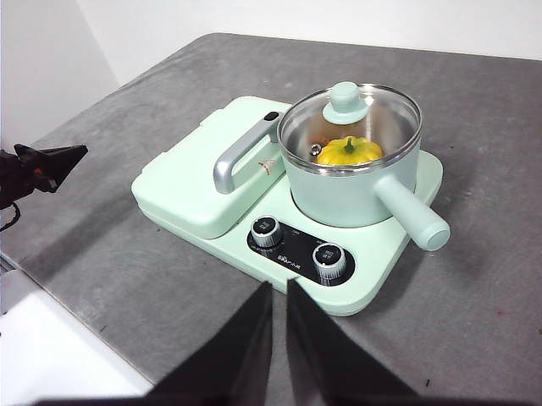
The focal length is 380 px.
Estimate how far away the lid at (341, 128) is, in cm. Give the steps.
Actual size ≈ 15.2 cm
Edge pixels: (279, 128), (419, 128)
Size in the image = 419 − 279 = 140 px
Depth = focal length × actual size / size in the image = 380 × 15.2 / 140 = 41.3 cm
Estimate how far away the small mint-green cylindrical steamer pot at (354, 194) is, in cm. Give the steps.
Actual size ≈ 14.2 cm
Edge pixels: (291, 189), (418, 158)
Size in the image = √((418 − 291)² + (189 − 158)²) = 131 px
Depth = focal length × actual size / size in the image = 380 × 14.2 / 131 = 41.2 cm
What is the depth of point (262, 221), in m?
0.443
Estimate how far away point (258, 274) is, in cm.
42.9
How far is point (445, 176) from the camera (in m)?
0.536
